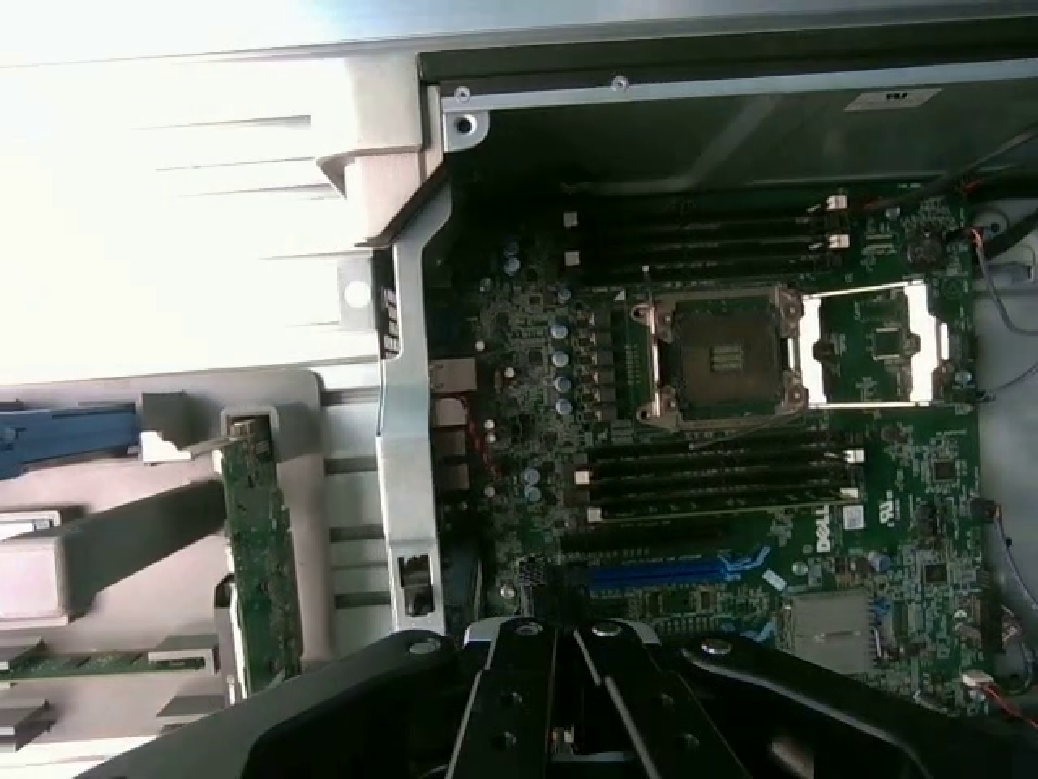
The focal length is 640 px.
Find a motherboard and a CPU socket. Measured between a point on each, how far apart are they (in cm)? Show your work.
Motherboard: at (704, 398), depth: about 35.1 cm
CPU socket: at (722, 369), depth: about 35.1 cm
Difference in the image plane: about 1.9 cm
Depth difference = 35.1 - 35.1 = 0.0 cm
Straight-line distance = sqrt(difference in the image plane^2 + depth difference^2) = sqrt(1.9^2 + 0.0^2) = 1.9 cm
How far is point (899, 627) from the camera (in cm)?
35.9
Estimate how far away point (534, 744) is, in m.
0.075
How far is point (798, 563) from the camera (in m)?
0.356
